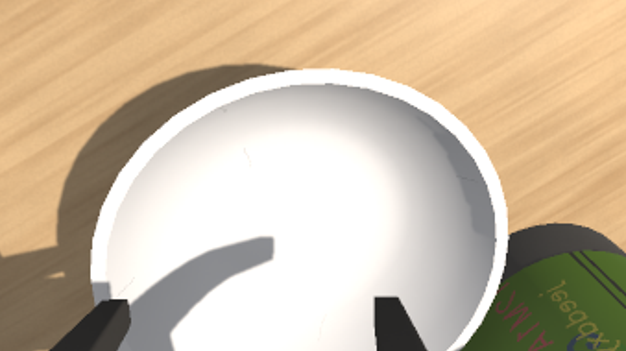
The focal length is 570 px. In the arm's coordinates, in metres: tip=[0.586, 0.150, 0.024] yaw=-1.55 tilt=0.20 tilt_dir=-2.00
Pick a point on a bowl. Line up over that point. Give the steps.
Bowl: pixel (298, 244)
Spot straight below the gripper: (245, 217)
Error right in the image: about 0.013 m
Error up in the image: about -0.009 m
Image right, in the arm's axes = (cos(yaw), sin(yaw)) = (cos(-1.55), sin(-1.55)) = (0.021, -1.000)
Image up, in the arm's axes = (-sin(yaw), cos(yaw)) = (1.000, 0.021)
Move = error right * image right + error up * image up = 0.013 * (0.021, -1.000) + (-0.009) * (1.000, 0.021) = (-0.009, -0.013) m
Target = tip + move = (0.586, 0.150) + (-0.009, -0.013) = (0.577, 0.137) m
Distance to move = sqrt((-0.009)^2 + (-0.013)^2) = 0.016 m
Lined up already (within 0.02 m)? 0.016 < 0.02, so yes
